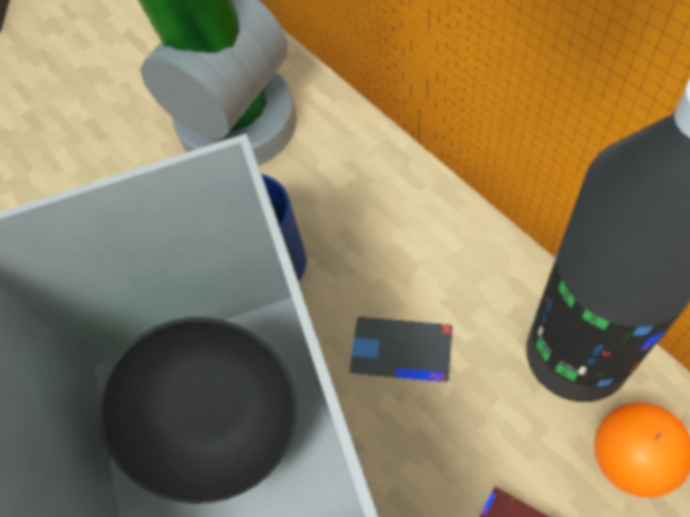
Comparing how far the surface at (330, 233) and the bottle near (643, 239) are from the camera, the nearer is the bottle near (643, 239).
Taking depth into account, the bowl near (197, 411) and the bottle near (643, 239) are 337 mm apart.
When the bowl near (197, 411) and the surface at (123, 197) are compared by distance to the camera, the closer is the surface at (123, 197).
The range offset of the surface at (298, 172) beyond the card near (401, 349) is 108 mm.
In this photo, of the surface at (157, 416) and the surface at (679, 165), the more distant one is the surface at (157, 416).
